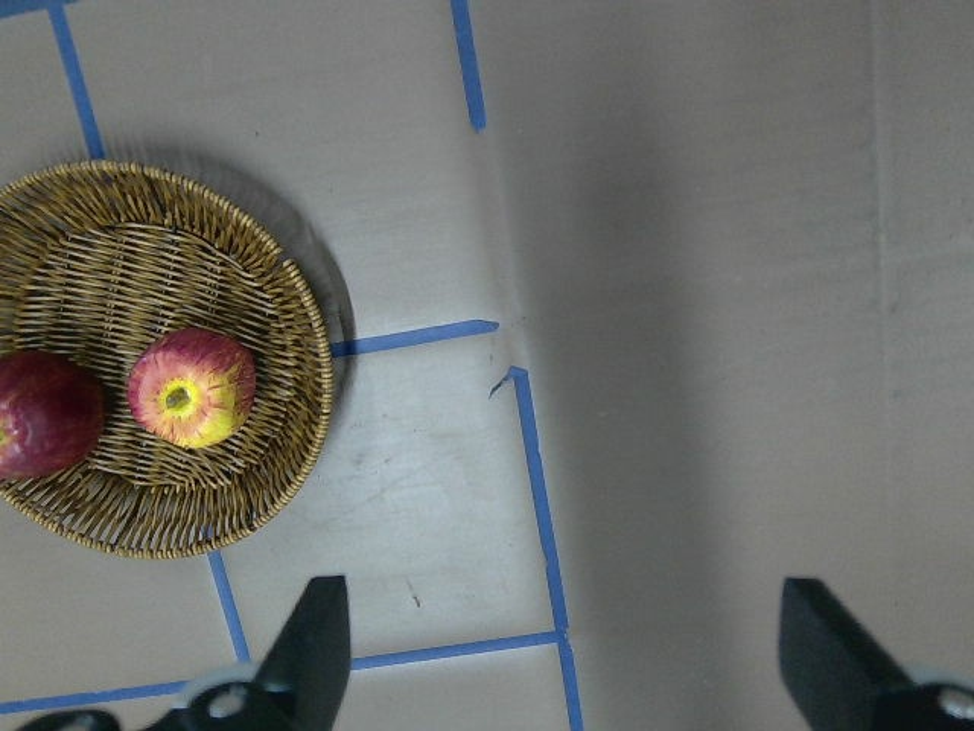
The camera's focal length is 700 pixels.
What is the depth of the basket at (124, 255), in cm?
44.6
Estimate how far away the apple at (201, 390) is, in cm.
39.3
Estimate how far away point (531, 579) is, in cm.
49.8
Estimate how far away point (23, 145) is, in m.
0.434
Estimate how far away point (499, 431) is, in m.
0.474
